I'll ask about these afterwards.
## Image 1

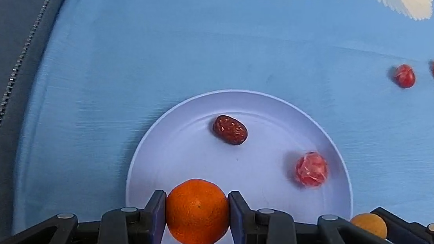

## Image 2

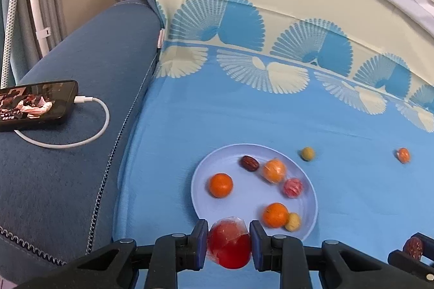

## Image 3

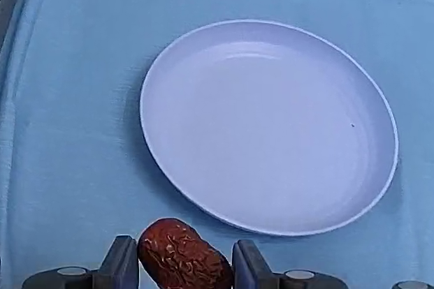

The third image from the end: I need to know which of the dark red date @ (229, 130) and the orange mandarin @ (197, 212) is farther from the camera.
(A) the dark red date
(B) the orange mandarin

A

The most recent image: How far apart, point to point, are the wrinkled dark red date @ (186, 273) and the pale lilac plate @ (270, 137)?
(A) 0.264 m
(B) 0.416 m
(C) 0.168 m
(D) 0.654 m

A

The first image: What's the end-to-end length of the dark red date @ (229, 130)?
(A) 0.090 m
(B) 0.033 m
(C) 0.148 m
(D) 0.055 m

B

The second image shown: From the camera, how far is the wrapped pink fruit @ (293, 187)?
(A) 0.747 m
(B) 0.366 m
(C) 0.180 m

B

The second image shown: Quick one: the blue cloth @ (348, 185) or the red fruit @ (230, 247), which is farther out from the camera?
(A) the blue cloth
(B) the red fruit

A

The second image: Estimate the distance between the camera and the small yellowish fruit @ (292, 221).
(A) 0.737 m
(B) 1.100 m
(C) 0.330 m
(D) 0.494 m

C

